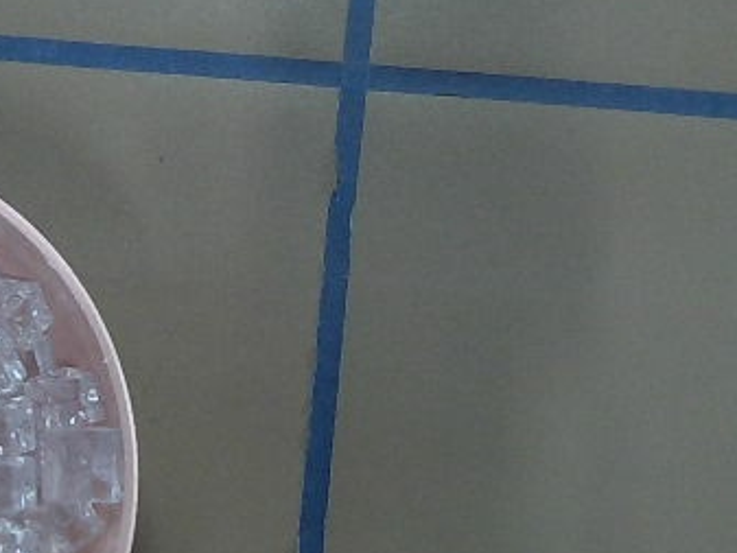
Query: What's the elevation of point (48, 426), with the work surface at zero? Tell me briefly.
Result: Its height is 1.9 inches.
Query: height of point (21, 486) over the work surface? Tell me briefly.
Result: Its height is 2.0 inches.
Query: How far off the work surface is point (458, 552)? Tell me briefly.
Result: Its height is 0.0 inches.
